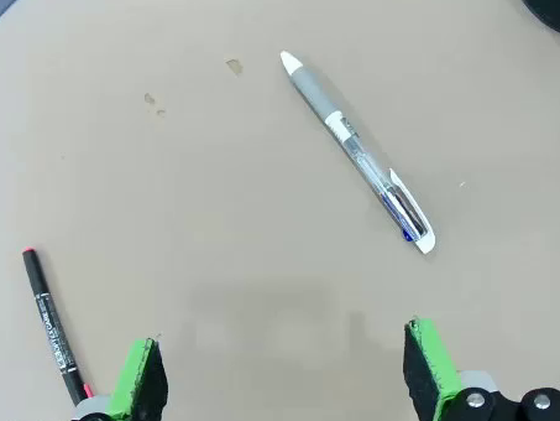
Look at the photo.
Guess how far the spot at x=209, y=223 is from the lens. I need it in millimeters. 257 millimeters
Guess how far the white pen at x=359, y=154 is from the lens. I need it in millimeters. 245 millimeters
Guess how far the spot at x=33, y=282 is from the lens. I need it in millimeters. 259 millimeters
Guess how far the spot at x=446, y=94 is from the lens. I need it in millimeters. 250 millimeters
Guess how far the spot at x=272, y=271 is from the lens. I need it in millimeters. 249 millimeters
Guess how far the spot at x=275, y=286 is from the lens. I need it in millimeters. 248 millimeters
